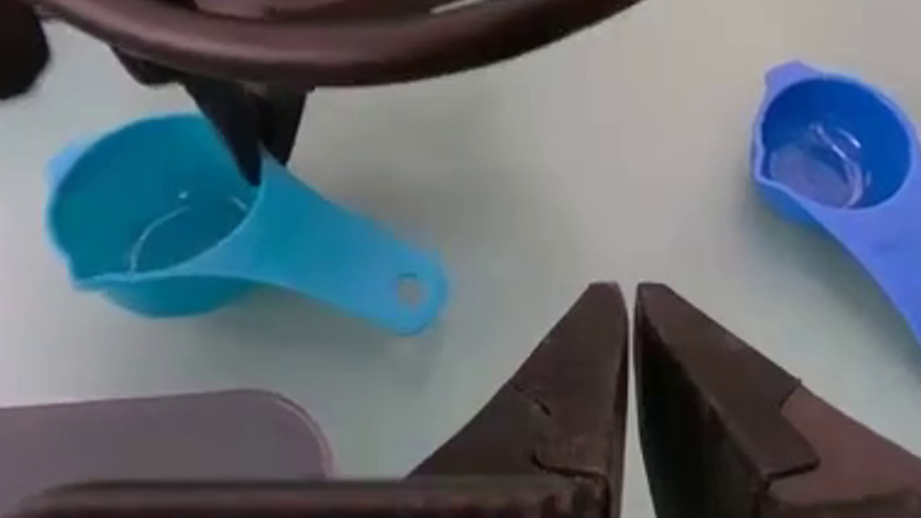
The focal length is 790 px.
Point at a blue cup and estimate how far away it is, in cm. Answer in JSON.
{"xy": [177, 235], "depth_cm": 28.9}
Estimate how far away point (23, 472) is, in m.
0.224
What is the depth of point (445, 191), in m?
0.319
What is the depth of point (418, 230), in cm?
30.9
